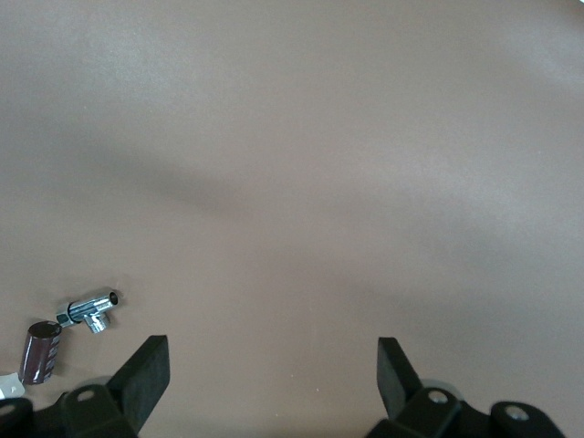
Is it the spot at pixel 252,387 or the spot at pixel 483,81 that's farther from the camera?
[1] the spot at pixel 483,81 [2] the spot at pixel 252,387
2
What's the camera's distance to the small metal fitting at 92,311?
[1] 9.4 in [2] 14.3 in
2
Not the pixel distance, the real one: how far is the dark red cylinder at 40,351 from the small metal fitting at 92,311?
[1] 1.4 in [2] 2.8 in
2
